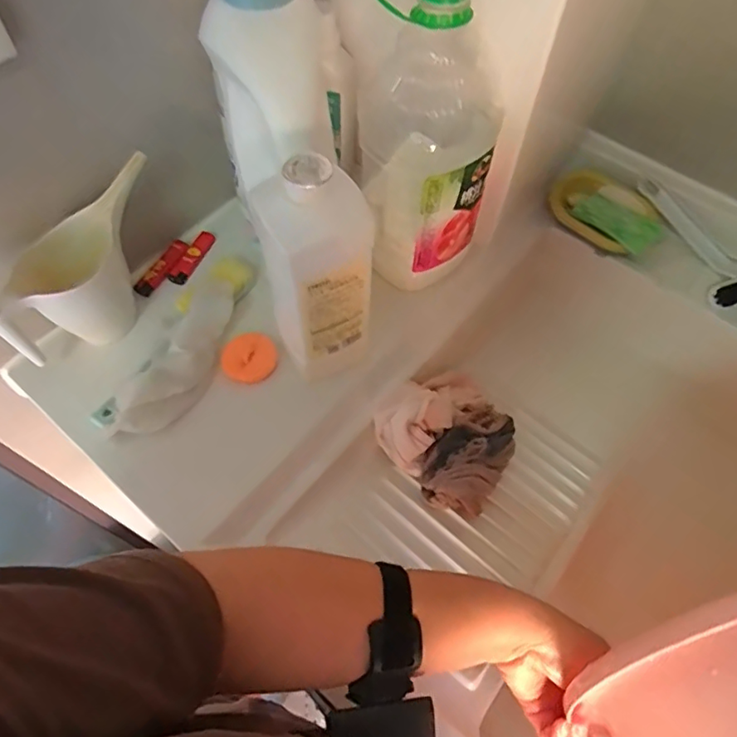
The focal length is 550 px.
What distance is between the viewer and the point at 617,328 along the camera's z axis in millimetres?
660

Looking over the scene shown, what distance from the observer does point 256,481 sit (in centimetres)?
51.7

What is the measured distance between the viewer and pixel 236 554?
0.35 m

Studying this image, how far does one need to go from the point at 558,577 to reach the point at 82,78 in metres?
0.62

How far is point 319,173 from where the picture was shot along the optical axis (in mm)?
377

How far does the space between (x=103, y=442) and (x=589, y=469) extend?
51.6 cm

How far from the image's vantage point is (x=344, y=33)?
0.58 meters

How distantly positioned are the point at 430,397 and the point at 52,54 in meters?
0.43

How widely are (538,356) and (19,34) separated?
58.5cm

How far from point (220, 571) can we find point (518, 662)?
0.748 feet

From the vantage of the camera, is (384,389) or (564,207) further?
(564,207)

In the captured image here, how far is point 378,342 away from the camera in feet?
1.91

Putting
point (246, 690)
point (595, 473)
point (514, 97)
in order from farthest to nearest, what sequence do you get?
point (595, 473) > point (514, 97) > point (246, 690)

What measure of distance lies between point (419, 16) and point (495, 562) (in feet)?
1.59

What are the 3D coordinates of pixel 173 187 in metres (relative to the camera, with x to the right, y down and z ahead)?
(-0.195, -0.182, 0.549)

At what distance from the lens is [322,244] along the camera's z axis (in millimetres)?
406

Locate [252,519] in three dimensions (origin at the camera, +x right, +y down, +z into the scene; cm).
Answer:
(-10.6, 13.8, 49.9)

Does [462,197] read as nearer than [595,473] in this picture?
Yes

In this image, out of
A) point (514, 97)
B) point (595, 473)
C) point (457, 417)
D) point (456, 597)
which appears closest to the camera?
point (456, 597)

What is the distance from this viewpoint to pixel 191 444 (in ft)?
1.72

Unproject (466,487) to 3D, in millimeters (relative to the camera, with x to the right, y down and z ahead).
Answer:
(92, 112, 514)

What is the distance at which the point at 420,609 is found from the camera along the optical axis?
14.90 inches

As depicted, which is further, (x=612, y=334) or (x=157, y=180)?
(x=612, y=334)
